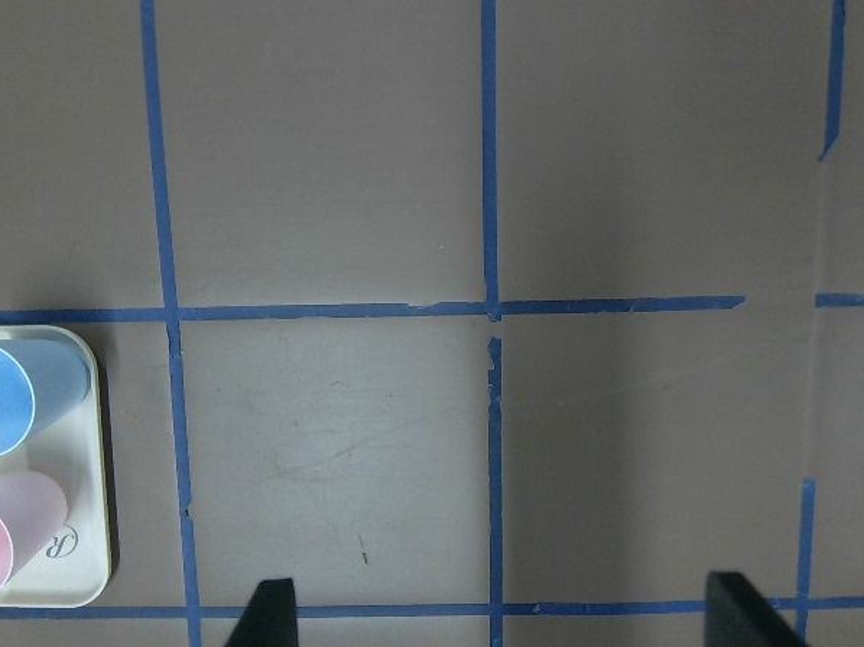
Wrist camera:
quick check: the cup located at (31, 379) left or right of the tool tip Left, judging by the image.
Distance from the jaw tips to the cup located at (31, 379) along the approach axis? About 26.4 centimetres.
